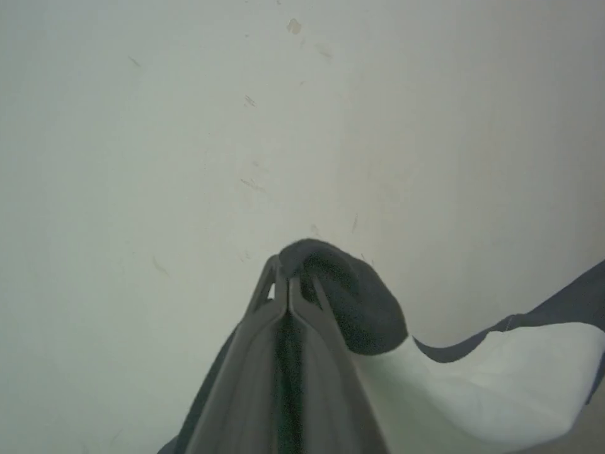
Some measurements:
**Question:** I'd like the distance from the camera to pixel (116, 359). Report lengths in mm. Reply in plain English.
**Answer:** Approximately 379 mm.

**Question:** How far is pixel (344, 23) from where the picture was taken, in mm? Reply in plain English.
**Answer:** Around 392 mm.

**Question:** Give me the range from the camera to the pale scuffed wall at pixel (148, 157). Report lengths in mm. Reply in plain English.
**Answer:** Maybe 343 mm.

